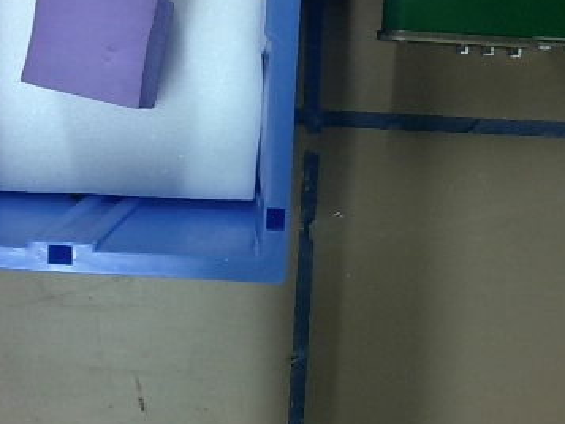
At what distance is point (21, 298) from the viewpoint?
47.3 cm

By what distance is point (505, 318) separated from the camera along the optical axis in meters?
0.48

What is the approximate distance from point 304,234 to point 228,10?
14.8cm

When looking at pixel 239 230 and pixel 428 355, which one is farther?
pixel 428 355

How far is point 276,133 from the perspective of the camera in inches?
12.79

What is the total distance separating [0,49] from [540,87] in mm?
325

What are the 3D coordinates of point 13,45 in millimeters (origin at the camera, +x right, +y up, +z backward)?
(-152, 94, -412)

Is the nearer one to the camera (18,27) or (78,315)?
(18,27)

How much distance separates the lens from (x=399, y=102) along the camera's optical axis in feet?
1.50

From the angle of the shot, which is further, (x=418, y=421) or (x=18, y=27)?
(x=418, y=421)

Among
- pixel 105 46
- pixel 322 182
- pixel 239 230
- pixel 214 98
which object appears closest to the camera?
pixel 105 46

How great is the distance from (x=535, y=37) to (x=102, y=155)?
9.76 inches

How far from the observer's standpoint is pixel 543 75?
456 millimetres

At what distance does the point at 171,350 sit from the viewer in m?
0.48

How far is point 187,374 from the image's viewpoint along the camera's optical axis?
0.48 m

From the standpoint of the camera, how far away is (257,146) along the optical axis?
42.6cm

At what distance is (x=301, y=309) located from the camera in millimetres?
479

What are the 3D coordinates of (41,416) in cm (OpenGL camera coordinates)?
(-15.9, -13.5, -48.7)

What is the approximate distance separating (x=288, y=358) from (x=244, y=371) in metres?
0.03

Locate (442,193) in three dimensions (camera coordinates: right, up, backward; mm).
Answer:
(102, 12, -468)

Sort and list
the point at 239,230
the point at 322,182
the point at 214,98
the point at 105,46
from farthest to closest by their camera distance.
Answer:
the point at 322,182, the point at 214,98, the point at 239,230, the point at 105,46

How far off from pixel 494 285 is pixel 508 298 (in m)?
0.01

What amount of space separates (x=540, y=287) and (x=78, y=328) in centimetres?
30.2
